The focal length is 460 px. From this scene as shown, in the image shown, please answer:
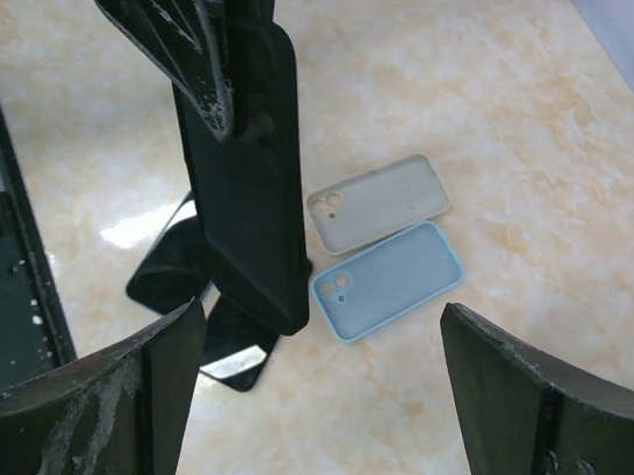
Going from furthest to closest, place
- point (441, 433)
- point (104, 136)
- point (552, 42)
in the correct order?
point (552, 42) > point (104, 136) > point (441, 433)

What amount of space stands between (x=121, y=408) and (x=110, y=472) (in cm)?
1.1

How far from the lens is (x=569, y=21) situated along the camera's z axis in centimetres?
59.0

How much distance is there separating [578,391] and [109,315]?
18.00 inches

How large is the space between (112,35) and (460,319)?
22.73 inches

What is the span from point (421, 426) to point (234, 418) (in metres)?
0.179

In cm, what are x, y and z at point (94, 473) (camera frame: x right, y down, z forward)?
(-4.0, 4.2, 8.1)

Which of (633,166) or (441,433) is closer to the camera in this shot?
(441,433)

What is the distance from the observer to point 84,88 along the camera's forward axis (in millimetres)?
533

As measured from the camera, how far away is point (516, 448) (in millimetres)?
87

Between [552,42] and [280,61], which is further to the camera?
[552,42]

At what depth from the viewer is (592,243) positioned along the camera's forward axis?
49.5 centimetres

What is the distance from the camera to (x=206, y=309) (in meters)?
0.459

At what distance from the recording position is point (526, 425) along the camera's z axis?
82 millimetres

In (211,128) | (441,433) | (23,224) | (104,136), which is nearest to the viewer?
(211,128)

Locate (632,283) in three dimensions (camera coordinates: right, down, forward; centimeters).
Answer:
(34.6, 5.1, 48.3)

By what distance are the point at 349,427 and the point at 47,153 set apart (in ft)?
1.407

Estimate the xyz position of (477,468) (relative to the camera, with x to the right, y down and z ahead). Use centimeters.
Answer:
(4.0, 5.7, 11.0)

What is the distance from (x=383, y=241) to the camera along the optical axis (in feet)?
1.570

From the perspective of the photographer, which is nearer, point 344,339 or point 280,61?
point 280,61

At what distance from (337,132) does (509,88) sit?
222 mm

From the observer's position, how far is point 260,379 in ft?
1.446

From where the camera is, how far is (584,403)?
69 mm
